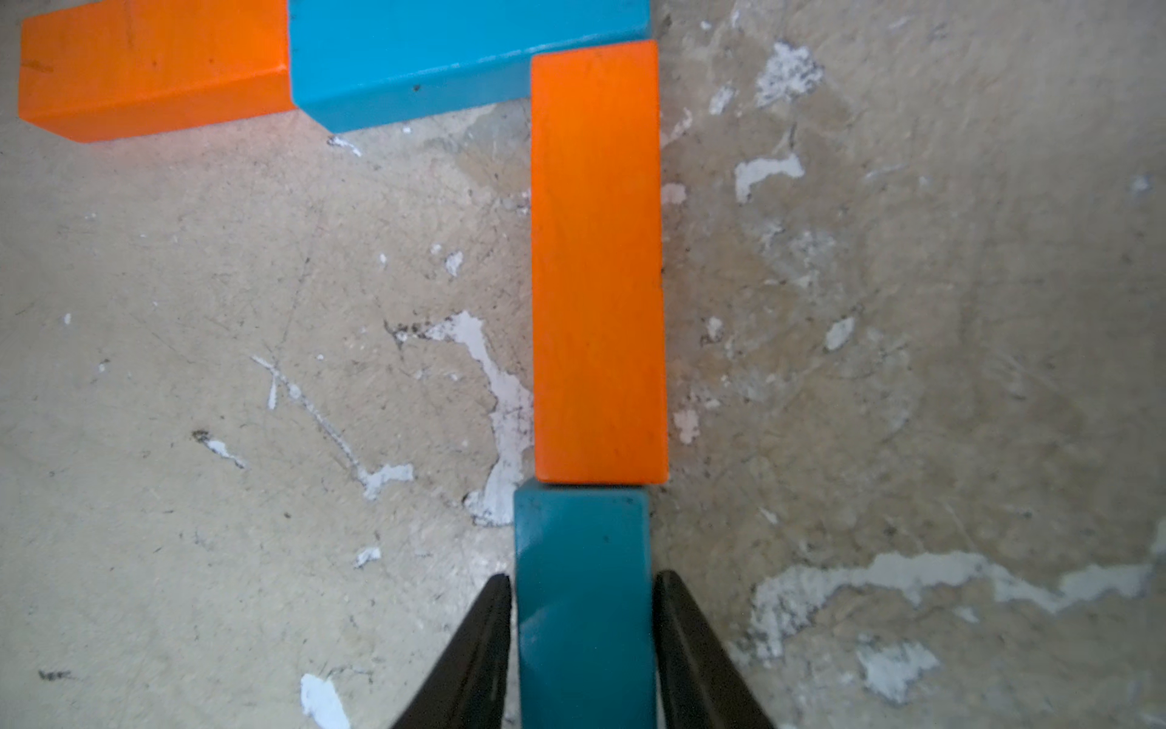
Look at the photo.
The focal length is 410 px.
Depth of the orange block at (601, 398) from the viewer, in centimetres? The camera is 9 cm from the orange block at (601, 398).
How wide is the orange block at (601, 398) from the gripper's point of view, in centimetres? Roughly 3 cm.
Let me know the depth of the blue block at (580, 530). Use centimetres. I'd say 8 cm.
